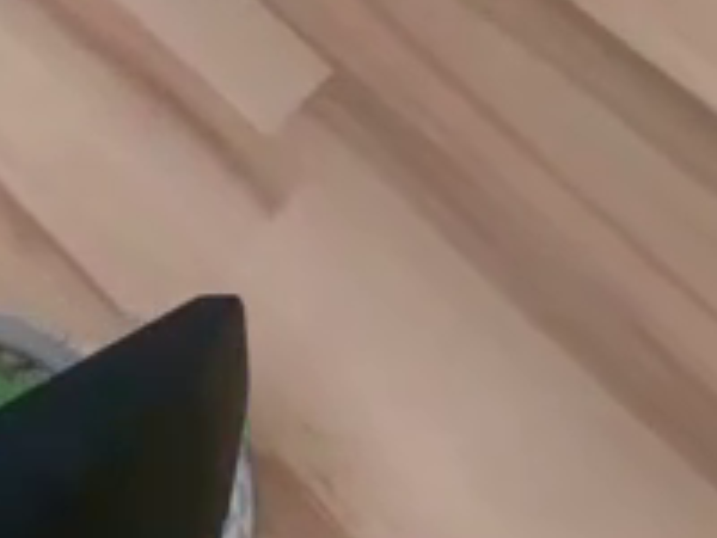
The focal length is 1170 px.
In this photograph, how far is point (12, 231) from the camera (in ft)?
1.709

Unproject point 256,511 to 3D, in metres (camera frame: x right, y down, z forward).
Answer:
(-0.038, 0.093, 0.477)

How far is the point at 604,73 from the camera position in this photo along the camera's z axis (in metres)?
0.476

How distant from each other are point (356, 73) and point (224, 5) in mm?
71

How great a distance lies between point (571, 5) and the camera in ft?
1.088

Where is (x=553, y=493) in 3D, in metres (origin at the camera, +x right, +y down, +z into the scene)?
(0.076, 0.085, 0.453)

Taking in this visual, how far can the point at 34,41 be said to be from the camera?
1.760ft

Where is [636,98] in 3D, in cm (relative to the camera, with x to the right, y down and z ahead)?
(11.5, -7.0, 47.1)

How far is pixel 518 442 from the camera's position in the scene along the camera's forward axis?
459 mm

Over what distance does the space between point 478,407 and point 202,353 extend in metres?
0.378

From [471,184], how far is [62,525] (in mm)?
416

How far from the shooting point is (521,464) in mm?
457

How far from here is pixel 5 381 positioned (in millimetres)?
348

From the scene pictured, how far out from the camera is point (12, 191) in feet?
1.721

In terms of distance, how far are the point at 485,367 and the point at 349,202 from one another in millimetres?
89

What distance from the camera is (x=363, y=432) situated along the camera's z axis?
18.62 inches
